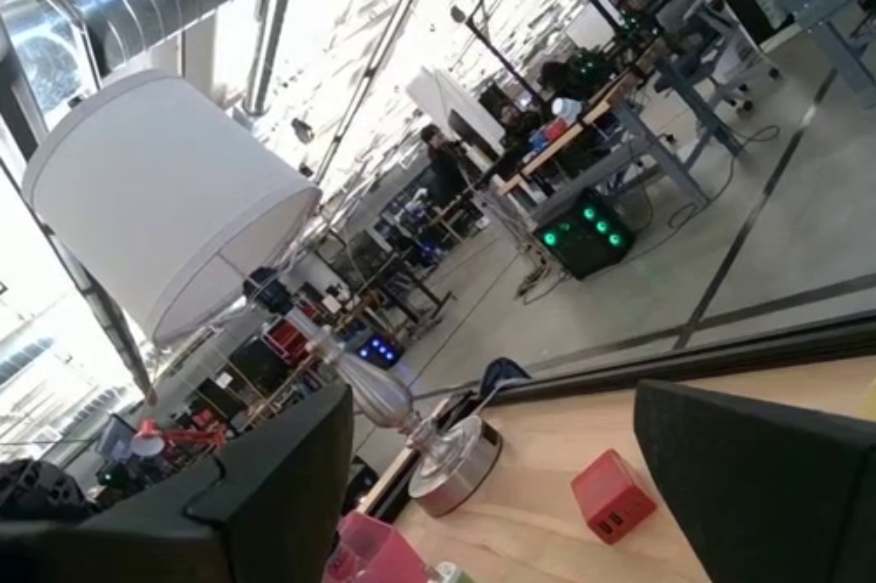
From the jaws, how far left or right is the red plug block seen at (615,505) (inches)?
right by 4.1 in
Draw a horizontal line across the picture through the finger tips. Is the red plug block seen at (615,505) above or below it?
below
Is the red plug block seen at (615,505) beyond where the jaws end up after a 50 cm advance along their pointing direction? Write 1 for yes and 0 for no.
0
